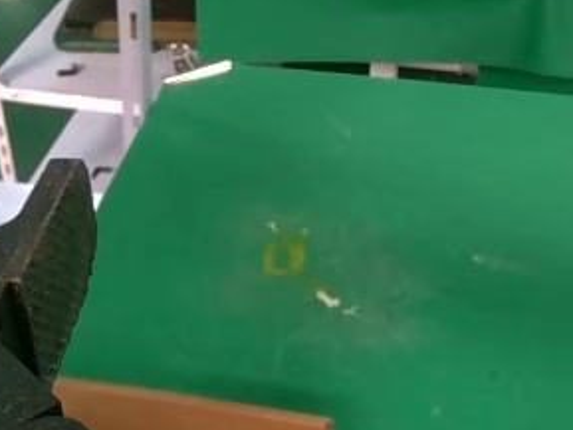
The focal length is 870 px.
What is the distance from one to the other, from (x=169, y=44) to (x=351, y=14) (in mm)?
642

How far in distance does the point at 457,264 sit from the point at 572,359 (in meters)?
0.115

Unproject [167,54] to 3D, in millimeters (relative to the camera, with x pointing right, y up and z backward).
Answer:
(-263, 357, -1892)

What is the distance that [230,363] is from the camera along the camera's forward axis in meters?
0.600

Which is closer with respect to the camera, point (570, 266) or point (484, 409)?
point (484, 409)

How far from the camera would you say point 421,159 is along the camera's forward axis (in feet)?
2.601

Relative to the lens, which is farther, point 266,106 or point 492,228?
point 266,106

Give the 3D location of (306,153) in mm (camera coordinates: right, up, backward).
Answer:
(18, 58, -793)

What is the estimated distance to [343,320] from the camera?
0.633m

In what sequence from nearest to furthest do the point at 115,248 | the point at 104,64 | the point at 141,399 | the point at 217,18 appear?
the point at 141,399
the point at 115,248
the point at 217,18
the point at 104,64

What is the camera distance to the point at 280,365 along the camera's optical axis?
0.599 meters

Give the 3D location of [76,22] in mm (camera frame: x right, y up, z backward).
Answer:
(-472, 434, -1917)

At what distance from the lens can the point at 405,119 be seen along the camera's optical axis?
2.768 ft

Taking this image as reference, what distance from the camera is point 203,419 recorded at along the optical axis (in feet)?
1.673

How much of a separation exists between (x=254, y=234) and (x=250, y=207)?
0.035 metres

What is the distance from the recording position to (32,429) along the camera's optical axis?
9.3 cm

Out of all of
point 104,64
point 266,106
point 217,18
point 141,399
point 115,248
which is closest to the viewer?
point 141,399

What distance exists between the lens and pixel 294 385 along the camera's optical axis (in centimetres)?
58.6

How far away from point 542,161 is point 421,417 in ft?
1.065

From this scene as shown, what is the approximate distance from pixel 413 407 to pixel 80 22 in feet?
5.070

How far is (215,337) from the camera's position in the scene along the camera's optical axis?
616 mm

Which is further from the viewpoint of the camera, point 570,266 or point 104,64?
point 104,64

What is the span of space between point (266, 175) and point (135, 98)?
0.569 feet
